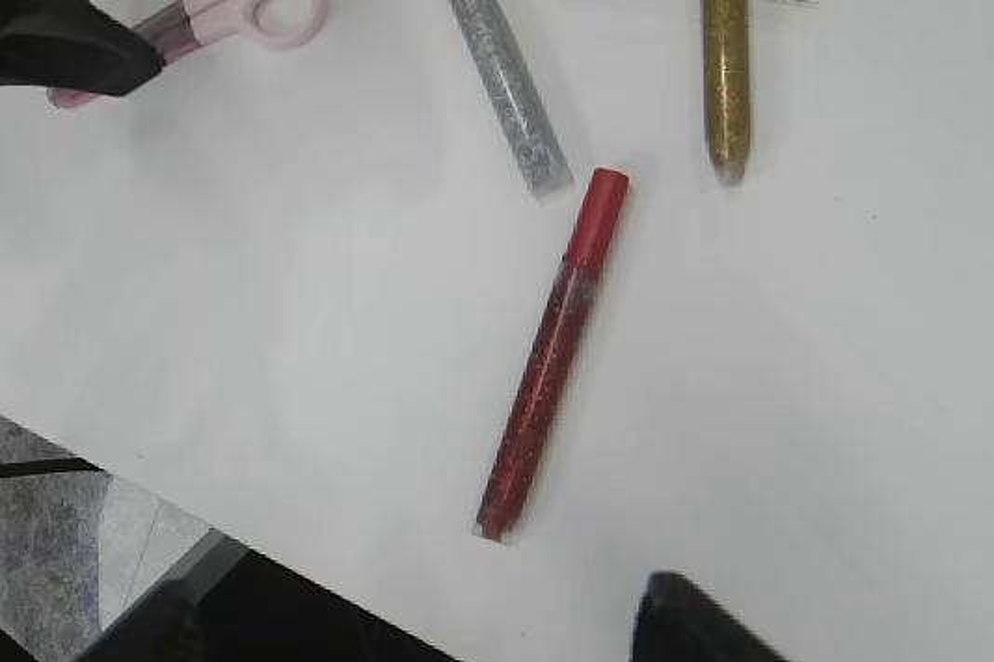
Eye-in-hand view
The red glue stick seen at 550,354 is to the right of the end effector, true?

yes

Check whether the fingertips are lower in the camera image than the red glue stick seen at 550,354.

yes

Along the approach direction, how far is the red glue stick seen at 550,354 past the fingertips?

~185 millimeters

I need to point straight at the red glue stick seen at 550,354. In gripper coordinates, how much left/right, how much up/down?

right by 50 millimeters, down by 36 millimeters

